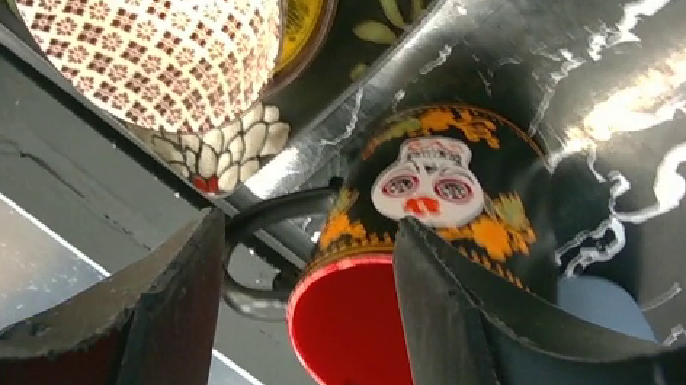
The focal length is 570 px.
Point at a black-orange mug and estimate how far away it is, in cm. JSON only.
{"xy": [448, 164], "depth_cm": 23.1}
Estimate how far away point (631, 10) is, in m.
0.229
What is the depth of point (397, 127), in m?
0.269
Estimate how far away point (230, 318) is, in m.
0.426
